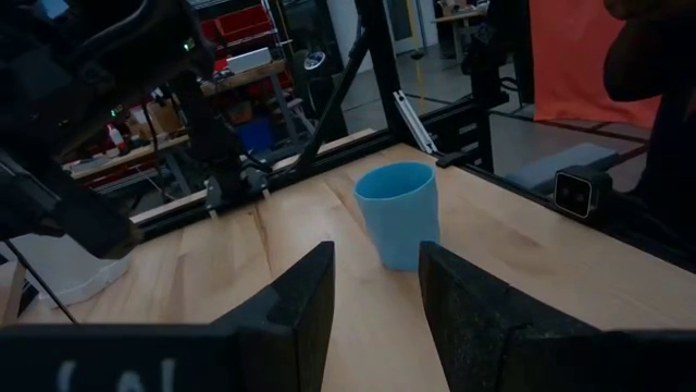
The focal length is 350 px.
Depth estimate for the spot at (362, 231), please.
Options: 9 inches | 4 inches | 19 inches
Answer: 19 inches
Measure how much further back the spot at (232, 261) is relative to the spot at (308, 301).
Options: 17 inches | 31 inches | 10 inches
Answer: 17 inches
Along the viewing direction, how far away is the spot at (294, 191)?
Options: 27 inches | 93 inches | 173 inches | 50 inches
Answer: 27 inches
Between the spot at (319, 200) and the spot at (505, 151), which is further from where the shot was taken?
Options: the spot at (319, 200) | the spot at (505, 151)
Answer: the spot at (505, 151)
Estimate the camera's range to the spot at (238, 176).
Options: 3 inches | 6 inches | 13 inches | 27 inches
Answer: 27 inches
